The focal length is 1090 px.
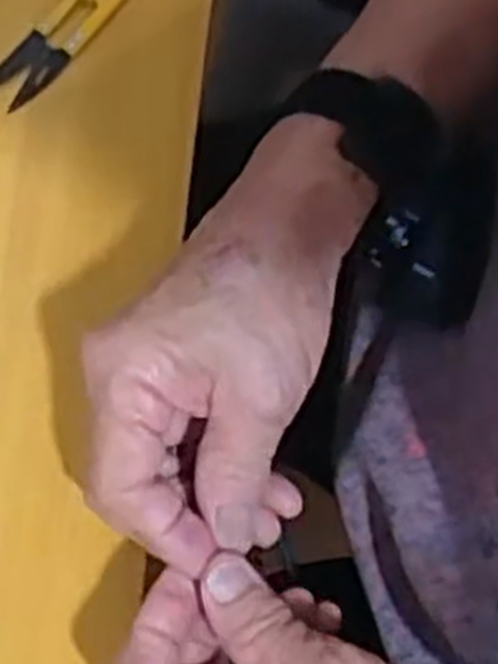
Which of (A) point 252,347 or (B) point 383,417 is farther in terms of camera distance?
(B) point 383,417

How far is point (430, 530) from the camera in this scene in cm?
41.2

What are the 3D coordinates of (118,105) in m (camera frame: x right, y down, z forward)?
(-0.058, -0.101, 0.482)

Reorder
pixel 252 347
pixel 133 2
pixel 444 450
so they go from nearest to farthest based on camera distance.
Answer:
pixel 252 347
pixel 444 450
pixel 133 2

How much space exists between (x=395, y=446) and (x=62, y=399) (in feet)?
0.43

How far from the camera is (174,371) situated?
356 mm

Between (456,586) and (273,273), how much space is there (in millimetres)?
130

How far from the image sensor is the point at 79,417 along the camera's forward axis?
0.44 meters

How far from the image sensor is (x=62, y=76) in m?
0.49

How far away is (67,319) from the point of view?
0.45m

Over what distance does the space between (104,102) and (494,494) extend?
23.9 centimetres

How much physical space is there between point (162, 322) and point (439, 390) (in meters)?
0.13

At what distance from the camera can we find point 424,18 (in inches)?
15.57

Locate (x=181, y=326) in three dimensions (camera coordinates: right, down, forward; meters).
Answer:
(-0.022, -0.002, 0.355)

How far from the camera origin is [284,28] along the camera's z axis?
0.80 metres

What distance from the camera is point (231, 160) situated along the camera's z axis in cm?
57.0

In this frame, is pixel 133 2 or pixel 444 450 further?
pixel 133 2

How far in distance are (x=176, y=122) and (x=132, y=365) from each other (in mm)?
162

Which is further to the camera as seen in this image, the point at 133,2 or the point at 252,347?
the point at 133,2

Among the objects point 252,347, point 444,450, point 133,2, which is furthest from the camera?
point 133,2

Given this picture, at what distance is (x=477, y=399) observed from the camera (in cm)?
39.5

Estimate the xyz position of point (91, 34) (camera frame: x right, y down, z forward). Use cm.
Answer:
(-7.2, -13.6, 49.1)

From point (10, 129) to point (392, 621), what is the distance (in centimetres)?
26.3
